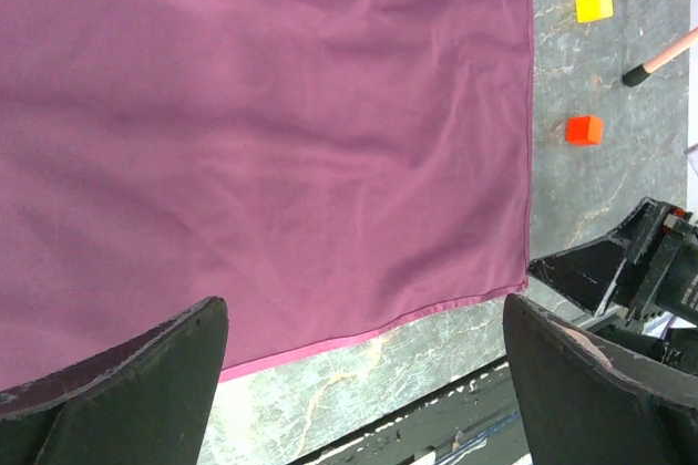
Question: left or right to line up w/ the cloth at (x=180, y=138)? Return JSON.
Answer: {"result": "left"}

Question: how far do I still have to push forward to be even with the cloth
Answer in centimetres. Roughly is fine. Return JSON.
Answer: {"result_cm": 14}

